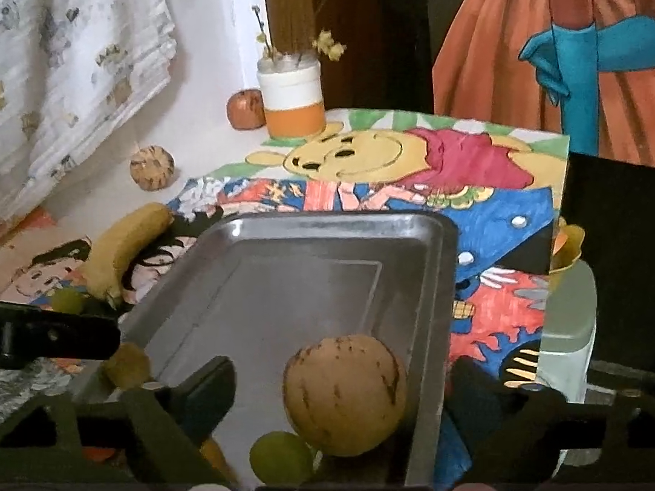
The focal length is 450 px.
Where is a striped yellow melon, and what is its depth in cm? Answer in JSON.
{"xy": [345, 393], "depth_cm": 16.2}
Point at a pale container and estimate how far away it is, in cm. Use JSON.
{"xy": [568, 318], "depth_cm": 61.4}
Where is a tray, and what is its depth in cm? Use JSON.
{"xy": [290, 288], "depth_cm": 30.3}
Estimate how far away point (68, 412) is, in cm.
7.1
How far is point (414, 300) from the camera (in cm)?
27.3
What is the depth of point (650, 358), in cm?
80.2
